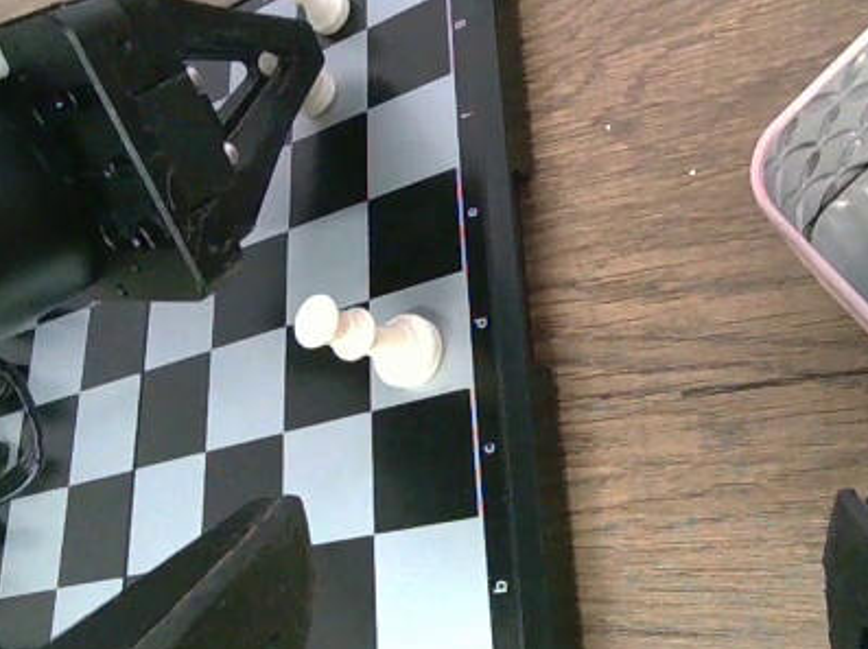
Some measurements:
Q: which direction should the robot hand go, and how much, to face the white pawn at (326,7) straight on
Measure in cm. Leave out the unit. Use signs: + is right and down.
A: (-7.9, -2.3)
Q: In this image, how far are the gripper's fingertips from the board at (186,411) (cm)? Leave out the unit.
A: 20.4
Q: find the forward offset of the white pawn at (326,7) from the fingertips along the gripper's axis
Measure in cm. Leave out the unit.
A: 21.5
